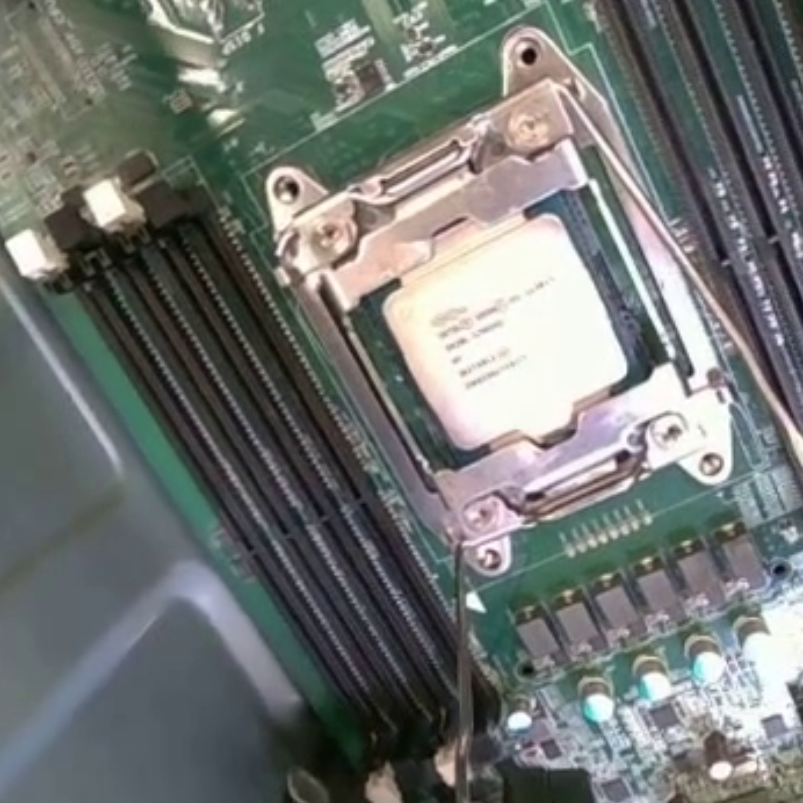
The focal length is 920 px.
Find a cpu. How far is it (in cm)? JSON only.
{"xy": [507, 346], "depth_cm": 19.4}
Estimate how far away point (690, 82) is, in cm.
17.6
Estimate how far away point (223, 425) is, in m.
0.209
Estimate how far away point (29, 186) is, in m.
0.198
